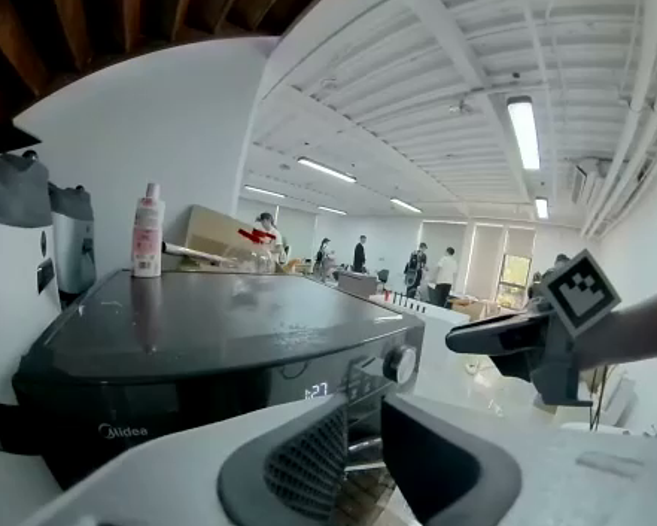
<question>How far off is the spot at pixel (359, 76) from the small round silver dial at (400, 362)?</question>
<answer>Around 250.6 cm.</answer>
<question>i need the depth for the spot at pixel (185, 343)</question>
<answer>Around 22.3 cm.</answer>
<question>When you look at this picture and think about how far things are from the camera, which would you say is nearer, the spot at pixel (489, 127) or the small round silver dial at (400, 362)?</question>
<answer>The small round silver dial at (400, 362).</answer>
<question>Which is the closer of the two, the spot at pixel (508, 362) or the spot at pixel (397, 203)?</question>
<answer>The spot at pixel (508, 362).</answer>
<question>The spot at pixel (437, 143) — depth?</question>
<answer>Around 272.4 cm.</answer>
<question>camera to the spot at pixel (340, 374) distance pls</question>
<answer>Around 27.1 cm.</answer>
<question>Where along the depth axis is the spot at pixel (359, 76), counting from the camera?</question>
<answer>Around 186.9 cm.</answer>
